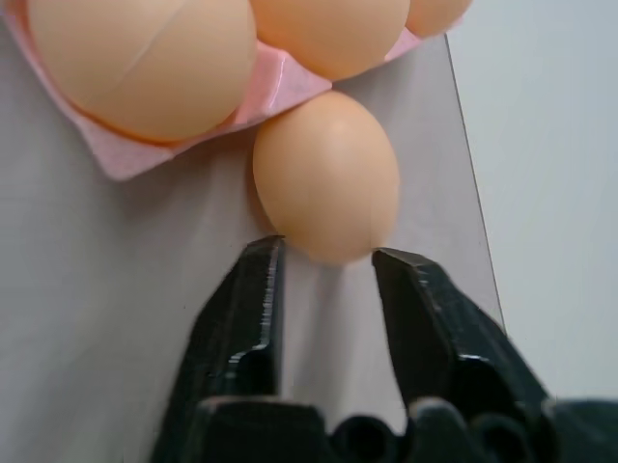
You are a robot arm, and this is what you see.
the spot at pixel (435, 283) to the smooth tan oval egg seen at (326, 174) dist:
3 cm
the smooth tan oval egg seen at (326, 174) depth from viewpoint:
9 cm
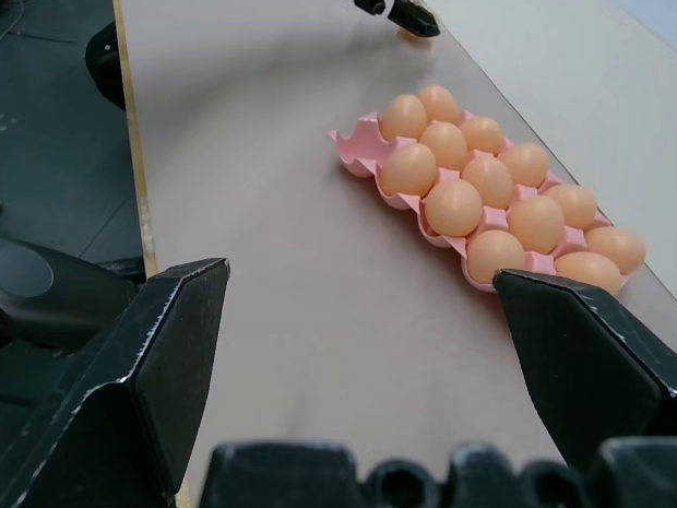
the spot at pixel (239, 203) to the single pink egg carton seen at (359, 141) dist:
11 cm
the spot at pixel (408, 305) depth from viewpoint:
29 cm
